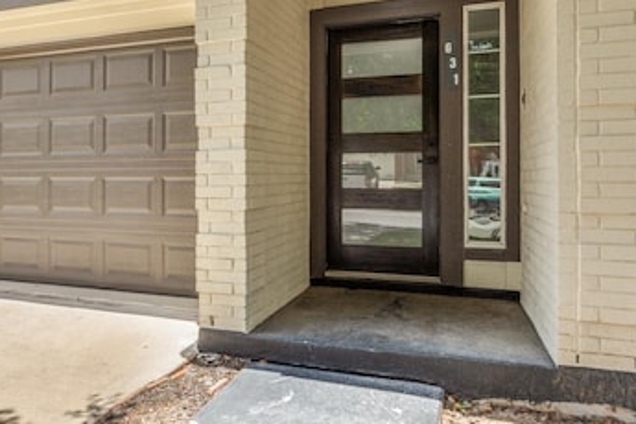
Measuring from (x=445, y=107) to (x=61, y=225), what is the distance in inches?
146

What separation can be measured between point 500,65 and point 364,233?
177 centimetres

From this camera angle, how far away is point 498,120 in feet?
13.4

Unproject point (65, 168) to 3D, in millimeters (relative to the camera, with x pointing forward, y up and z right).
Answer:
(4605, 426, -2477)

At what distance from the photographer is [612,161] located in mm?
2721

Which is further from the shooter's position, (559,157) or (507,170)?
(507,170)

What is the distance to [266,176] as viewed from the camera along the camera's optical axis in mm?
3537

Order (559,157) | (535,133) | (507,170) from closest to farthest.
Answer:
(559,157) → (535,133) → (507,170)

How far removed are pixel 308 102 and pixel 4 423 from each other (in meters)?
3.21

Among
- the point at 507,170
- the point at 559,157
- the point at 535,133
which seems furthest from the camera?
the point at 507,170

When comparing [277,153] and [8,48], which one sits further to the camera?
[8,48]

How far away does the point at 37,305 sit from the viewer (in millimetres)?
4330

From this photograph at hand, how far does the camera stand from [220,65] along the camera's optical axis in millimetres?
3164

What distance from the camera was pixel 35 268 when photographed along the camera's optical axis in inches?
188

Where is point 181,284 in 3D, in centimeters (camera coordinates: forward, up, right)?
(439, -63, -123)

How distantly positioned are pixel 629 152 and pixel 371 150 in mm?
2145

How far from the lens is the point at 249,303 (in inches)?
131

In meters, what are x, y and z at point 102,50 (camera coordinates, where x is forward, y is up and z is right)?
(4.44, 1.54, -2.06)

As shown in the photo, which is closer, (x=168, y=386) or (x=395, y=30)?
(x=168, y=386)

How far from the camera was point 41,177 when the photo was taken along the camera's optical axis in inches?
184

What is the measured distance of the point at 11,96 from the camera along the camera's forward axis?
474cm

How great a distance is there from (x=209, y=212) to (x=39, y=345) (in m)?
1.54

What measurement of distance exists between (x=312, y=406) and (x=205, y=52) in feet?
7.31
